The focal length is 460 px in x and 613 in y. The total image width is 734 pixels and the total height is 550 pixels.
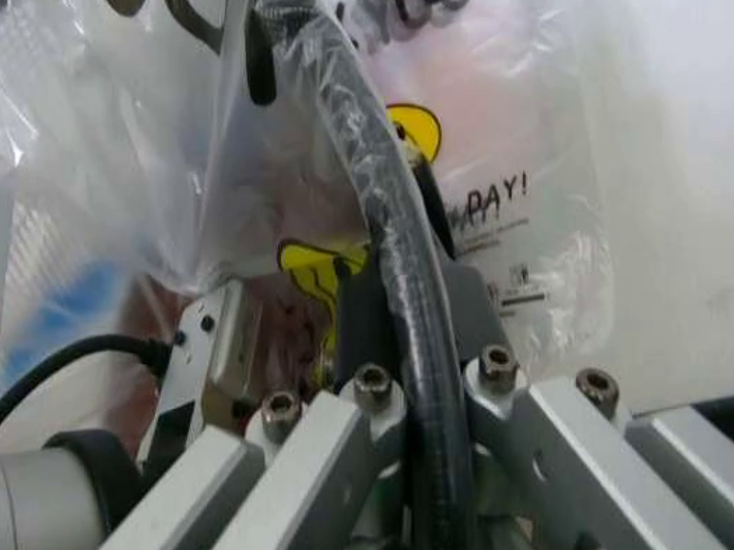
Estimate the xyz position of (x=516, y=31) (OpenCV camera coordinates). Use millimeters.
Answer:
(109, -133, 329)

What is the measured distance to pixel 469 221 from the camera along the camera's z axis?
389 mm

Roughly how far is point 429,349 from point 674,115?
0.412 meters

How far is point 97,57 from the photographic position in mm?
148

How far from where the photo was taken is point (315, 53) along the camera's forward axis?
0.107 m

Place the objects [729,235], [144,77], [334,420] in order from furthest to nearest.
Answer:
1. [729,235]
2. [144,77]
3. [334,420]

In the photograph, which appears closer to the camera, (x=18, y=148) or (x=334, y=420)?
(x=334, y=420)

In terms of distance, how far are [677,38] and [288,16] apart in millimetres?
390

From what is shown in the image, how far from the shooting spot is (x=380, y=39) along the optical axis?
0.349 meters

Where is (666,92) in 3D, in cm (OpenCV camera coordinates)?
(25.4, -11.6, 38.8)

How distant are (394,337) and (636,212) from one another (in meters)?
0.418

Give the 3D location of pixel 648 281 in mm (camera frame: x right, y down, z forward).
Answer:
(280, 4, 461)

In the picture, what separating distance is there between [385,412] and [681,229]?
0.461 metres

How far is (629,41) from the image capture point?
373mm

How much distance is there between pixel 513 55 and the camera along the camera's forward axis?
1.100 ft

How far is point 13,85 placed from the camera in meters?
0.151

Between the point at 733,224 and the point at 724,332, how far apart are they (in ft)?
0.320

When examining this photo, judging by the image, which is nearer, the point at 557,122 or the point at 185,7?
the point at 185,7

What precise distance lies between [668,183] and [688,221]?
0.126 ft

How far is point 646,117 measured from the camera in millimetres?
397

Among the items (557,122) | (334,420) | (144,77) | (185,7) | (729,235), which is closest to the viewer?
(334,420)

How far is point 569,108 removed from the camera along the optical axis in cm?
34.2

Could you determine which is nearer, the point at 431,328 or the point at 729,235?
the point at 431,328
